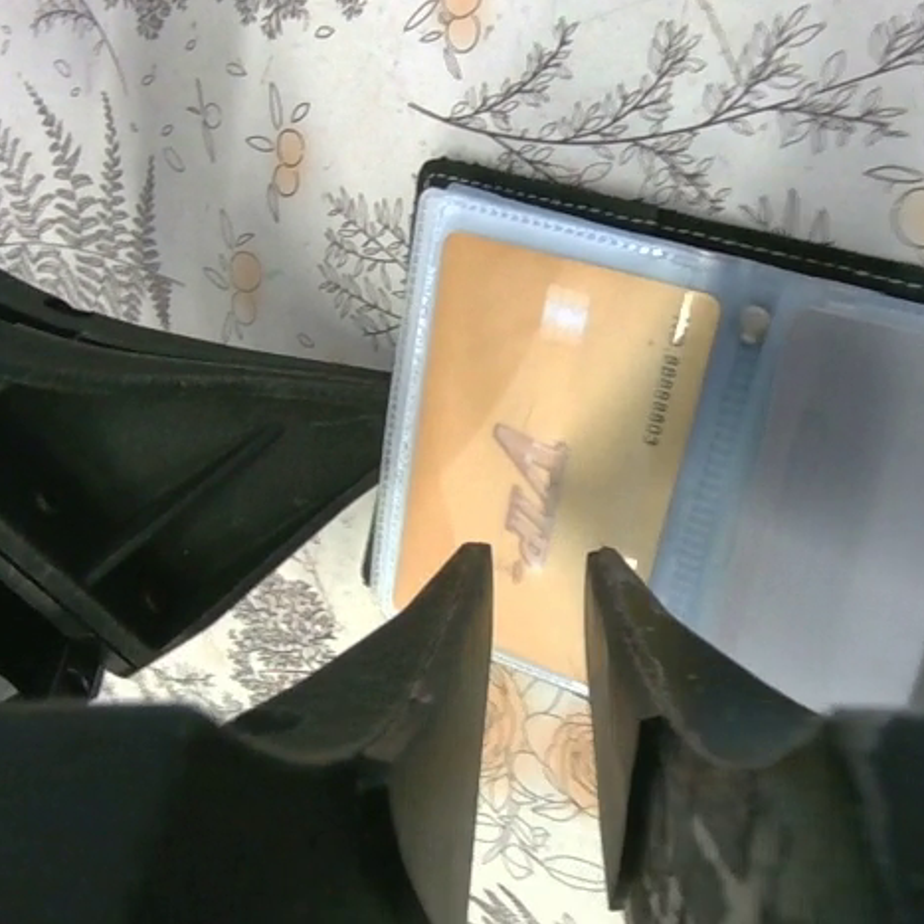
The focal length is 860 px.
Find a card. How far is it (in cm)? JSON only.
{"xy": [566, 363], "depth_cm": 16.2}
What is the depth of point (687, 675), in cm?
8.8
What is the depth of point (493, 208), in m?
0.160
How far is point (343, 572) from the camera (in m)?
0.232
